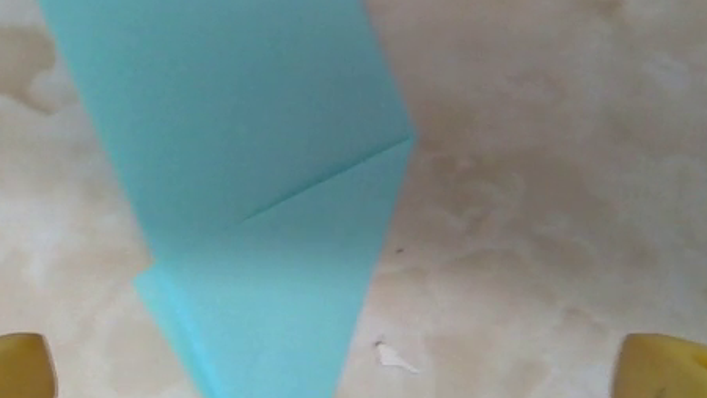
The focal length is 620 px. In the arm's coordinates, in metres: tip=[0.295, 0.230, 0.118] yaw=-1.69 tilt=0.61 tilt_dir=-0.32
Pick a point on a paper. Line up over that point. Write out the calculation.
Paper: at (203, 11)
Going straight down, the gripper lands at: (288, 295)
Gap right in the image: about -0.027 m
Gap up in the image: about 0.086 m
Image right, in the arm's axes = (cos(yaw), sin(yaw)) = (cos(-1.69), sin(-1.69)) = (-0.119, -0.993)
Image up, in the arm's axes = (-sin(yaw), cos(yaw)) = (0.993, -0.119)
Move = gap right * image right + gap up * image up = -0.027 * (-0.119, -0.993) + 0.086 * (0.993, -0.119) = (0.089, 0.017) m
Target = tip + move = (0.295, 0.230) + (0.089, 0.017) = (0.384, 0.247) m
Distance to move = sqrt(0.089^2 + 0.017^2) = 0.091 m
Already lined up (within 0.02 m)? 0.091 >= 0.02, so no
